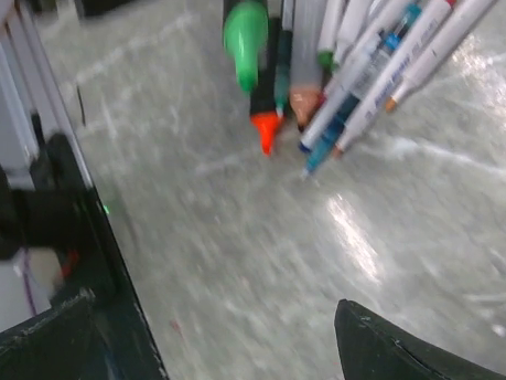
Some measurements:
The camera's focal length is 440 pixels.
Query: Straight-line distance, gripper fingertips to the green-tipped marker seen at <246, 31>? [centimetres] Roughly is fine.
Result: 10 cm
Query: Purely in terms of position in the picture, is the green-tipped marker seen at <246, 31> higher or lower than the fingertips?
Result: higher
